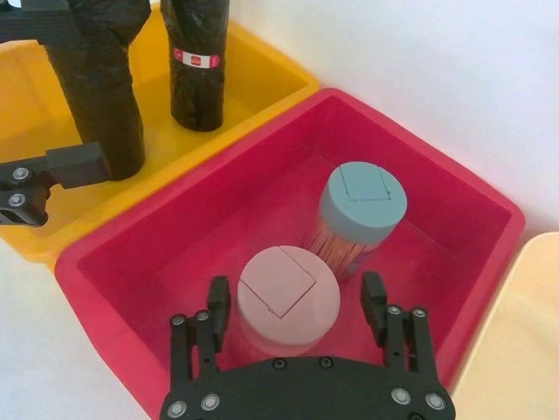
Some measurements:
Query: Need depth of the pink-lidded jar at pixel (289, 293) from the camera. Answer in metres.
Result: 0.158 m
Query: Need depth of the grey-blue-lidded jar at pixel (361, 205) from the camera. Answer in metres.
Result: 0.196 m
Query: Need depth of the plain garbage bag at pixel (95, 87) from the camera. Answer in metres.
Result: 0.203 m
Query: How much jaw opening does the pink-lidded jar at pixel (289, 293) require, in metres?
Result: 0.048 m
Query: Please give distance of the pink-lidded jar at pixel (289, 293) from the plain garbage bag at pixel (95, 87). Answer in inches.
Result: 6.5 in
